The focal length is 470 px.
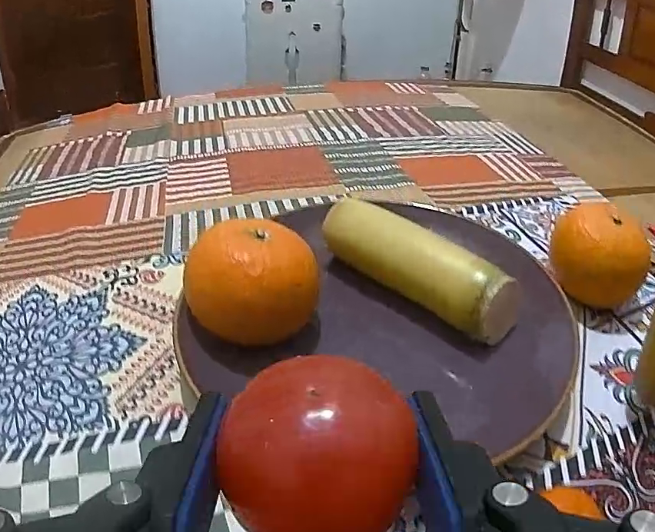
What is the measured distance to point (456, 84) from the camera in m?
1.40

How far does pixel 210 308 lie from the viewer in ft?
0.65

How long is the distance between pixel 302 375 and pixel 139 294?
0.658 ft

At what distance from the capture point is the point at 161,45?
5.956 feet

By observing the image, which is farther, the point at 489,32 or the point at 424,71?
the point at 424,71

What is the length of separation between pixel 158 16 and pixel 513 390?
2.08 metres

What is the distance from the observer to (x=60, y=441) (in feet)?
0.59

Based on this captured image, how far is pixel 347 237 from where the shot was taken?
0.25 m

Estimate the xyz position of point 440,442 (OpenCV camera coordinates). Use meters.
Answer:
(0.023, 0.036, 0.091)

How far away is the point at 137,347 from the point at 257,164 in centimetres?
64.9

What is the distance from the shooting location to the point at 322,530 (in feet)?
0.27

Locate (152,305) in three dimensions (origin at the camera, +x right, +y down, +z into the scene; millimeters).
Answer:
(-101, 22, 260)

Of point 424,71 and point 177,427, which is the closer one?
point 177,427

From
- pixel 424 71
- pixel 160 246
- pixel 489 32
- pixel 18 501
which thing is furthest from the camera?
pixel 424 71

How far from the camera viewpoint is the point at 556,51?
62.58 inches

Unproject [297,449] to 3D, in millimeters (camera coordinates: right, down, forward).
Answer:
(-6, 35, 85)

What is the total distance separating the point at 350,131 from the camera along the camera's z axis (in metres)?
0.98

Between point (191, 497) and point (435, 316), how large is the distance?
0.606 feet

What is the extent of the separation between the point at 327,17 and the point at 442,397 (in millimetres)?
1683

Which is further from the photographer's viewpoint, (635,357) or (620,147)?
(620,147)

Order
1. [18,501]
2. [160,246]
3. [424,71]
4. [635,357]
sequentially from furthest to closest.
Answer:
[424,71], [160,246], [635,357], [18,501]

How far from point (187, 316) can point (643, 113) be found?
5.242ft

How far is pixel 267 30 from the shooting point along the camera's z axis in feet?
5.18
